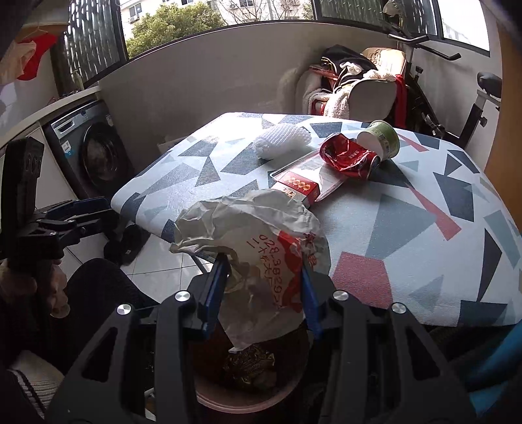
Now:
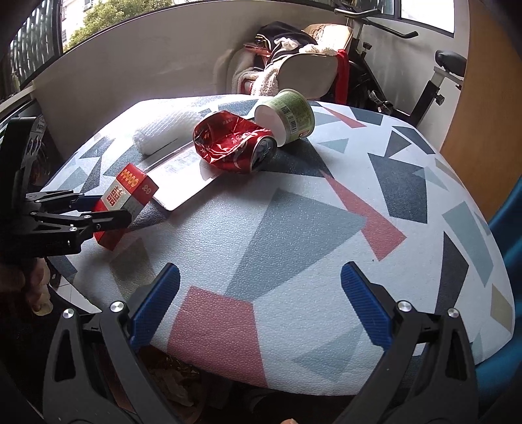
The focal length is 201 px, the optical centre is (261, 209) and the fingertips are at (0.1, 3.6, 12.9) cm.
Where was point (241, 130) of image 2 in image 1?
[352, 149]
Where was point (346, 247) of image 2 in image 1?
[427, 231]
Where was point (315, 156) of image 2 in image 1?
[399, 172]
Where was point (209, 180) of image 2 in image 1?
[339, 183]
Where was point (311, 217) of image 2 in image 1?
[405, 213]
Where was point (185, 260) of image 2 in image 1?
[333, 235]
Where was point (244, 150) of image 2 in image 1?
[365, 164]
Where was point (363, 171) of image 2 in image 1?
[432, 185]
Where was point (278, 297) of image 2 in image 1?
[395, 258]
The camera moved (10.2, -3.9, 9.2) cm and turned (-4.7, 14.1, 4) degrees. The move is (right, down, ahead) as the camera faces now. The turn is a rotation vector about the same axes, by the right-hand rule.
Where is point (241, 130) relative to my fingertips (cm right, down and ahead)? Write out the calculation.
Match in image 1: (352, 149)
Lens distortion: too large to triangulate
Estimated depth ≈ 25.8 cm
Right of the camera ≈ -2.7 cm
Down from the camera ≈ -10.7 cm
Offset = (right, down, depth) - fingertips = (-2.7, -10.7, 25.8) - (0.1, 3.6, 12.9) = (-2.8, -14.3, 12.9) cm
If I closed now, would that point be between the fingertips? no
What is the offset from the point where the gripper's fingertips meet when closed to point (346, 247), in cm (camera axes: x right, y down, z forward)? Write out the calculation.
Match in image 1: (427, 231)
Lens distortion: large, but it mostly cancels out here
Without the rotation = (427, 231) rotated by (4.7, -14.1, -4) degrees = (357, 204)
Disparity in y = 204 - 247 = -43 px
Pixels from centre = 204 - 209 = -5 px
Depth = (focal length × move down - pixels from centre × move ahead) / disparity = (201 × (-3.9) - (-5) × 9.2) / (-43) = (-783.9 - (-46)) / (-43) = -737.9 / (-43) = 17.2 cm
Right of the camera ≈ 7.9 cm
Down from the camera ≈ 3.5 cm
Offset = (right, down, depth) - fingertips = (7.9, 3.5, 17.2) - (0.1, 3.6, 12.9) = (7.8, -0.1, 4.3) cm
If I closed now, would that point be between the fingertips? no
